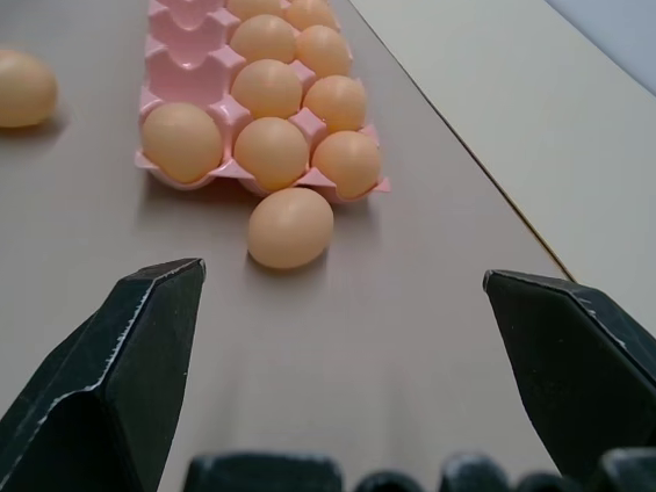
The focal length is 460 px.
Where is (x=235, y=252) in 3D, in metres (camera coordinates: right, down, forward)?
(-0.048, 0.003, 0.237)

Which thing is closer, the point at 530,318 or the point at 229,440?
the point at 530,318

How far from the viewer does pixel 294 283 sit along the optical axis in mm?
235

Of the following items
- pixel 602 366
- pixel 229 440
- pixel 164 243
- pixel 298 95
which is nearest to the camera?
pixel 602 366

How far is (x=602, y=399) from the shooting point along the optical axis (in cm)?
6.6

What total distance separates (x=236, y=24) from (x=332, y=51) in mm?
69

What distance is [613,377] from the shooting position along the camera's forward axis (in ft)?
0.211

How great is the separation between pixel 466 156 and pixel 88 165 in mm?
265

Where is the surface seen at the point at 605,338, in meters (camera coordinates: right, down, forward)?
(0.040, 0.013, 0.066)

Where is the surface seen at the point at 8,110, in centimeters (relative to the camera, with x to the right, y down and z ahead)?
(-15.8, -6.7, 22.2)

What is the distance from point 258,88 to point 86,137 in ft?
0.330

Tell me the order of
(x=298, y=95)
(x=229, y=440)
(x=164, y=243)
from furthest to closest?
(x=298, y=95)
(x=164, y=243)
(x=229, y=440)

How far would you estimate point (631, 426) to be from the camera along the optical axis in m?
0.062

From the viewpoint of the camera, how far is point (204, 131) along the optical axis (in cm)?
22.7

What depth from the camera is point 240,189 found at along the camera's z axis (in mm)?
266

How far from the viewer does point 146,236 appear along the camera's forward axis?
22.7 centimetres

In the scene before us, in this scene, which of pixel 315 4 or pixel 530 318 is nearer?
pixel 530 318

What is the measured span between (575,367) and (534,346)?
1.2 cm

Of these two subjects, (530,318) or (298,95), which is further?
(298,95)

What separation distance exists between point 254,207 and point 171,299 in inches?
7.30

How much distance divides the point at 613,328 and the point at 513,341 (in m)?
0.026

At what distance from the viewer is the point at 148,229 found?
0.229 metres

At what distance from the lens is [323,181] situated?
0.820 feet
